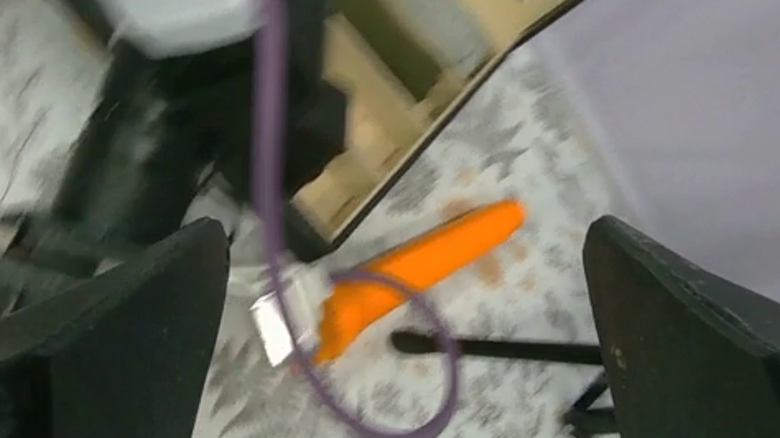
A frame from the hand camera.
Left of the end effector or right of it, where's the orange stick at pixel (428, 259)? Right, no doubt.
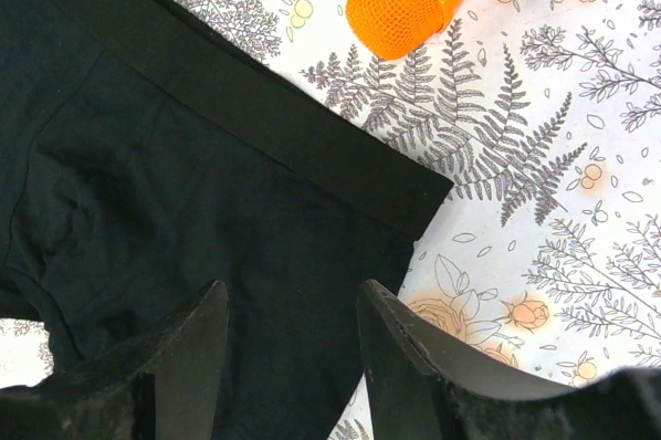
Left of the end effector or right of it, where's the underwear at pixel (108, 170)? Left, no doubt.
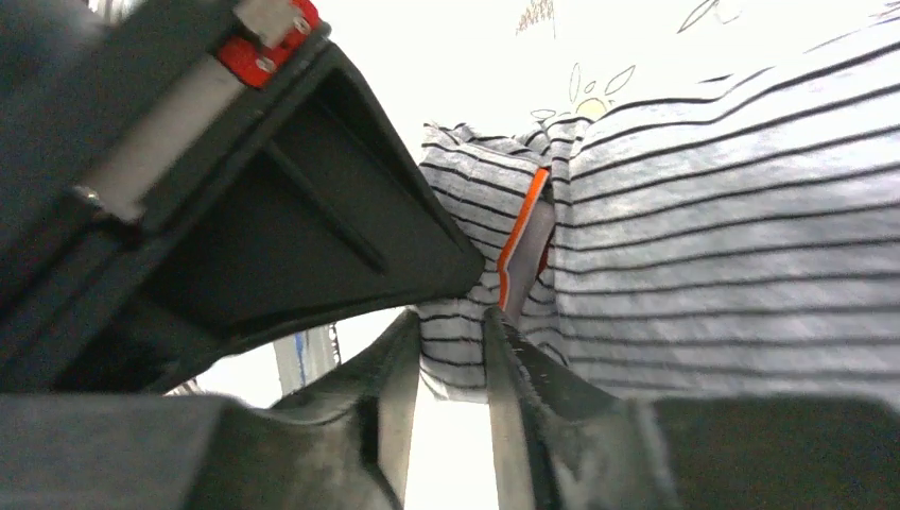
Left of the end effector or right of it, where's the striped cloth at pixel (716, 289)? Right, no doubt.
